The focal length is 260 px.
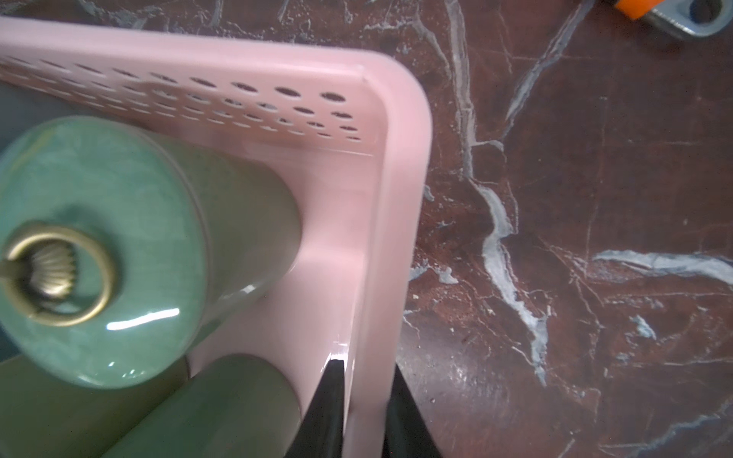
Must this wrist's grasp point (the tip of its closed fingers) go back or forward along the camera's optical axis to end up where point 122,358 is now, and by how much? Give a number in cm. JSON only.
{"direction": "back", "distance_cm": 1.9}

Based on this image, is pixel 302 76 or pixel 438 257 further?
pixel 438 257

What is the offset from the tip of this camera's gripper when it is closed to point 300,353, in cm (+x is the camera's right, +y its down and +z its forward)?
(-3.9, 2.5, 6.8)

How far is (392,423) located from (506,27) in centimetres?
17.4

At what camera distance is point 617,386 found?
144 mm

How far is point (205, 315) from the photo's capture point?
8.3 centimetres

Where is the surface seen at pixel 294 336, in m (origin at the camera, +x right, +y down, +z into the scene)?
(-0.041, 0.065, 0.163)

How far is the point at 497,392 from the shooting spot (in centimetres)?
15.3

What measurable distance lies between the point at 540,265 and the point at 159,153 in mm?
179

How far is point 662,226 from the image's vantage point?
13.5cm

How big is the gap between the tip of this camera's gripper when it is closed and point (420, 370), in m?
0.079

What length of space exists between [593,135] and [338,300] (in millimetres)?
162

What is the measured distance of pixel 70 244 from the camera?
68 mm

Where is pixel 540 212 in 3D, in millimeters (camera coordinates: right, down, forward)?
(99, -7, 141)

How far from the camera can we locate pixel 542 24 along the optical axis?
13.3 cm

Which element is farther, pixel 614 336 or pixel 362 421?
pixel 614 336

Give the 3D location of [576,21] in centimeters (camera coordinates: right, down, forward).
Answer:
(11.1, -9.7, 13.1)

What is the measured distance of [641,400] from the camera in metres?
0.144

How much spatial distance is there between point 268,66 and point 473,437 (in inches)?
8.18

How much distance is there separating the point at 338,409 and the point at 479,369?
0.384 feet

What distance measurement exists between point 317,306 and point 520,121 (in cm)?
15.2

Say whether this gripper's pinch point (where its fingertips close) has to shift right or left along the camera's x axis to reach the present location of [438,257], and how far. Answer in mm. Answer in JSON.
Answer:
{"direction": "right", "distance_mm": 45}

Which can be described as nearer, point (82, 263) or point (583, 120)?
point (82, 263)

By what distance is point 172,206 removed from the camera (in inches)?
2.98

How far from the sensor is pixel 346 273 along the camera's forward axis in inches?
6.12
